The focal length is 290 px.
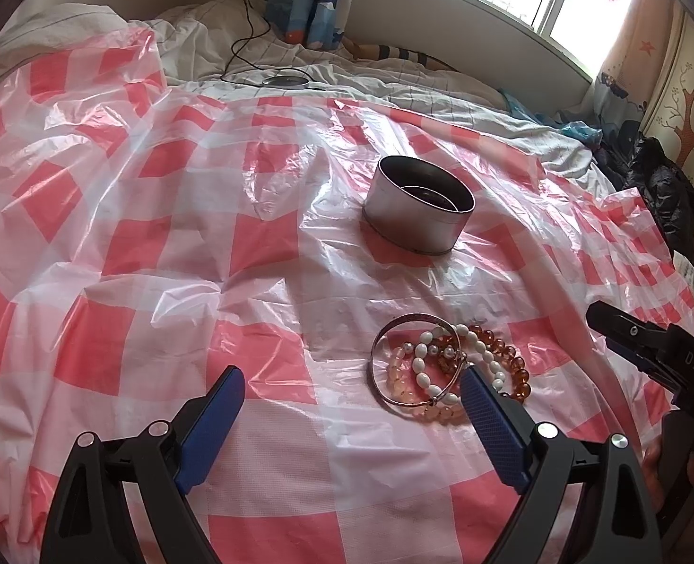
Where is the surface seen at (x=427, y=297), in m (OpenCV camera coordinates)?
(0.060, 0.011, 0.213)

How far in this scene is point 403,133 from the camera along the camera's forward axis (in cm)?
41.3

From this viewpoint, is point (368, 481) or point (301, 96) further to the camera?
point (301, 96)

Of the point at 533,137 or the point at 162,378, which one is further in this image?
the point at 533,137

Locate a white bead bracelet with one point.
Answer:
[421,366]

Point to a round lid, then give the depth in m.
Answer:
(284, 82), 0.511 m

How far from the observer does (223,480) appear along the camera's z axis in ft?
0.309

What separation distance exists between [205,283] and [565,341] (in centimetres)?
30.5

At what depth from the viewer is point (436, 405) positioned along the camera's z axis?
0.155 m

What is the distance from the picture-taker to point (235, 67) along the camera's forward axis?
54.2 centimetres

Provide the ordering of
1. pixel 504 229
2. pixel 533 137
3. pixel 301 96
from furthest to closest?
pixel 533 137, pixel 301 96, pixel 504 229

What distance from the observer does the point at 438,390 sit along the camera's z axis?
16.1 centimetres

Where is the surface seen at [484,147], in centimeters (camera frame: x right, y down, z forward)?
(25.2, -24.9, 45.5)

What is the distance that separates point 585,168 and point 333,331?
3.408 feet

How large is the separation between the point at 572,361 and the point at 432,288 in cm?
14.6

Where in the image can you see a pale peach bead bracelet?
(400, 394)

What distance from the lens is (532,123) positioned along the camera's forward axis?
685 mm

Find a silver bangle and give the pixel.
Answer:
[384,342]

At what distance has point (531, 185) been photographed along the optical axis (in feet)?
1.508

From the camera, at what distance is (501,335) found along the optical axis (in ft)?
0.687

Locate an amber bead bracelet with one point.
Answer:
(511, 356)

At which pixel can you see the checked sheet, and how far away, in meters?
(163, 275), 0.176 meters

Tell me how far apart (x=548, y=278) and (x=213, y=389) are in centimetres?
28.4
